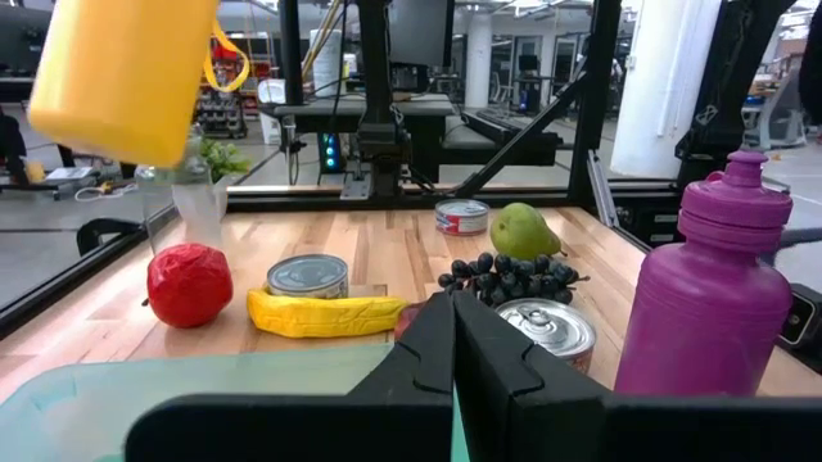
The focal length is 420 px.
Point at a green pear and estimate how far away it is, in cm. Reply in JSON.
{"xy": [523, 238], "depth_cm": 52.5}
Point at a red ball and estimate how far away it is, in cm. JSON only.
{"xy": [189, 275], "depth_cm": 38.0}
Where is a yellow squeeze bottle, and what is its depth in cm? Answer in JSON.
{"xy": [121, 68], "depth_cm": 21.2}
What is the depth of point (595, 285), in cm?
49.7
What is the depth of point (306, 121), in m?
1.09
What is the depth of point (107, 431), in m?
0.26
